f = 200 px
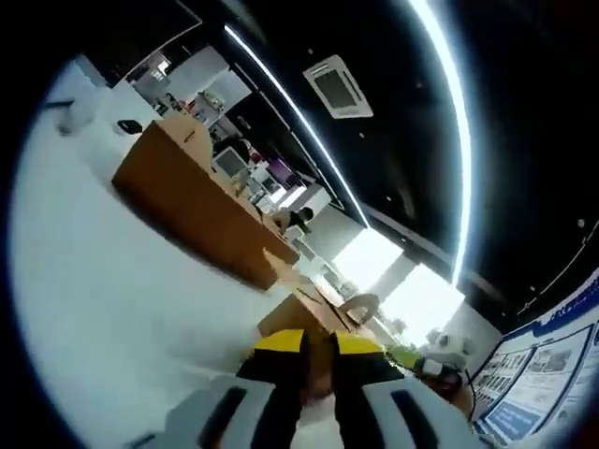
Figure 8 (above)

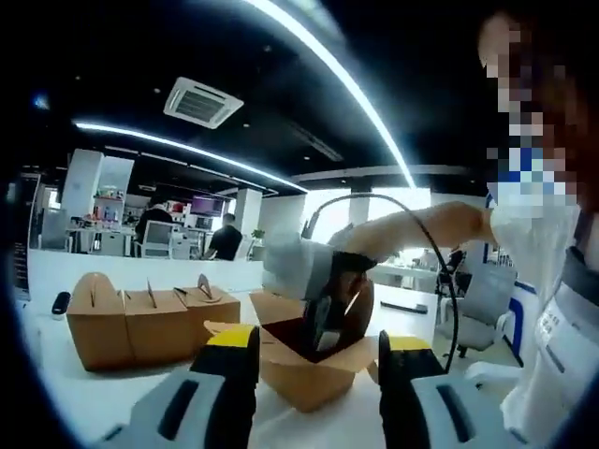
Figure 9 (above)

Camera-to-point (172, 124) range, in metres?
2.3 meters
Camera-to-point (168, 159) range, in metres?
3.6 meters
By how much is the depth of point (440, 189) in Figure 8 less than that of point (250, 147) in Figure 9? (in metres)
1.0 meters
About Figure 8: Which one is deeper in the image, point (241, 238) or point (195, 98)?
point (195, 98)
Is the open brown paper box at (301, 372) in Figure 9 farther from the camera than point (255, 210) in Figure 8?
no
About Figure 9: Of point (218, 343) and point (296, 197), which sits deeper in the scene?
point (296, 197)
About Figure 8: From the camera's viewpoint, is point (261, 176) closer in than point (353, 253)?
yes
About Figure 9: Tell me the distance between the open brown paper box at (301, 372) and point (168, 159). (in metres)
5.4 meters
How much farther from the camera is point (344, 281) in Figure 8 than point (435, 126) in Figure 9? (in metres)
2.6 meters
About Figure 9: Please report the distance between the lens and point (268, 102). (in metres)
2.2 meters
